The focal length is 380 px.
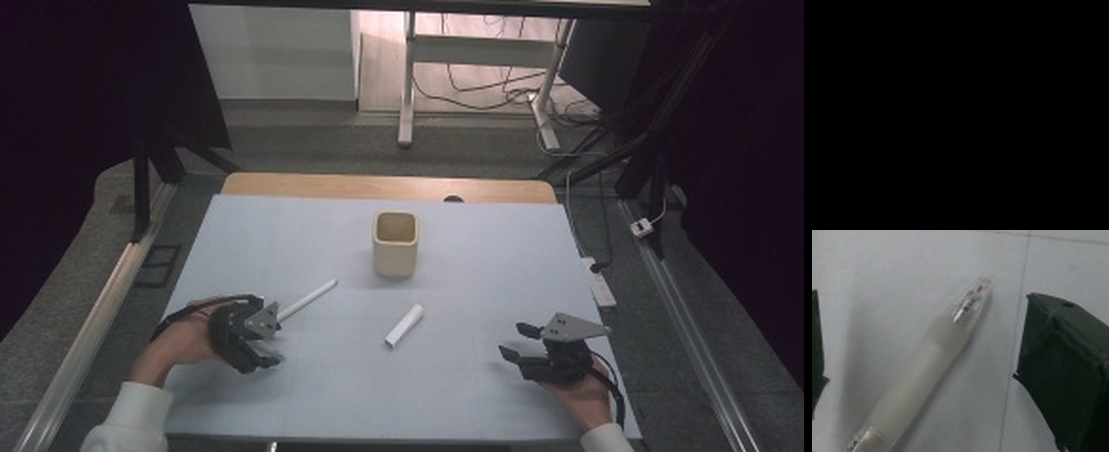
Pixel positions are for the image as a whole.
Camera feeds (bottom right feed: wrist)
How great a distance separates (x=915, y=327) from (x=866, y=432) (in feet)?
0.12

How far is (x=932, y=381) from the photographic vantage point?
0.370 feet

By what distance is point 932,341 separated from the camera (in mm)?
111

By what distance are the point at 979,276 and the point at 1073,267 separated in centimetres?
2.8

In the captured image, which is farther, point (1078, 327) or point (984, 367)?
point (984, 367)

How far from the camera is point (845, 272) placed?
11.9 cm

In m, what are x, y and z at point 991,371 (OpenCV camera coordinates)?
(0.009, 0.010, 0.120)

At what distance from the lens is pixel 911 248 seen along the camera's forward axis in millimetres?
120

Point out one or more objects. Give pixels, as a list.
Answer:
- clear pen (894, 416)

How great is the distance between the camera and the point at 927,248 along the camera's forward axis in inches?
4.73

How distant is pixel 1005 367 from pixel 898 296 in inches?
1.59

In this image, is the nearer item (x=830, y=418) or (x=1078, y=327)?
(x=1078, y=327)

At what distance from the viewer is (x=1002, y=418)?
120mm

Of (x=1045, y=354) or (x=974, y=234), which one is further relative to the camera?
(x=974, y=234)

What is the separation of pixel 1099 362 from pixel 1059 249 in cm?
5.5

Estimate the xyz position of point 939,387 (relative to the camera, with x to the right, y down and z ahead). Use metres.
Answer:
(-0.007, 0.015, 0.119)

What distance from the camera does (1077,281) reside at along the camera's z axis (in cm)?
12.3

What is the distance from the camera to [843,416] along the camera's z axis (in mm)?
118
